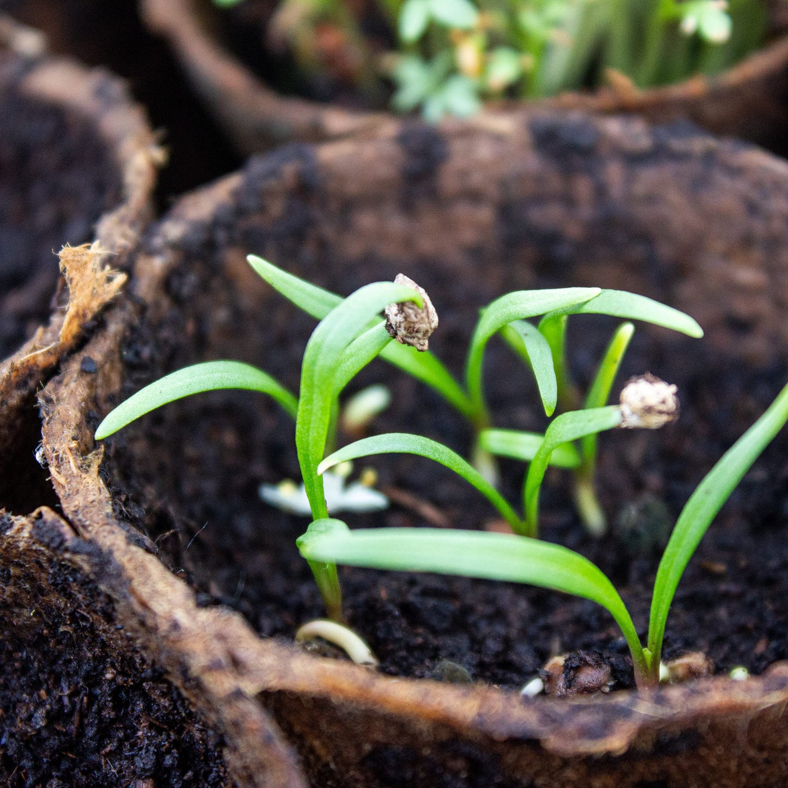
the green seedling leaf @ column 476, row 563 z-depth (centimeters) = 10.5
depth of the surface at column 160, row 515 (centimeters) = 13.7
nearer the camera, the surface at column 657, row 408 or the surface at column 364, row 594 = surface at column 657, row 408
the surface at column 29, row 632 distance from viewpoint (centimeters) = 12.5
straight-line distance the surface at column 29, row 632 to the green seedling leaf @ column 476, row 563 (centimeters) = 5.0
point-to-point distance the surface at column 657, row 408–the surface at column 160, row 515 (centimeters) = 5.6
